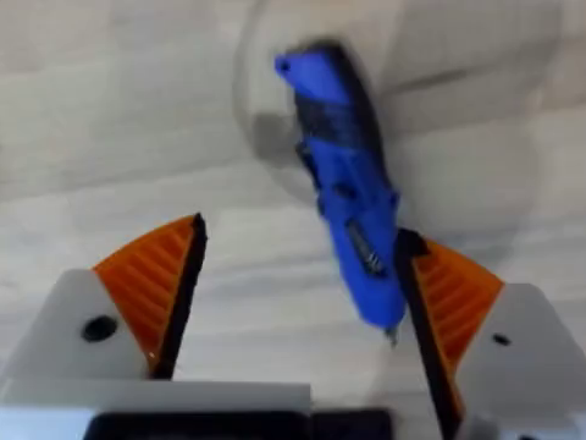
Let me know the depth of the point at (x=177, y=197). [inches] 14 in
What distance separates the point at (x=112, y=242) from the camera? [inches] 15 in
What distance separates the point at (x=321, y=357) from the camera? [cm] 40 cm
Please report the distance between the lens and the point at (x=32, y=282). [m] 0.40 m
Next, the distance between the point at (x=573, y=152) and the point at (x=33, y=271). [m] 0.44 m
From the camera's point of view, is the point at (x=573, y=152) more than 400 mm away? No
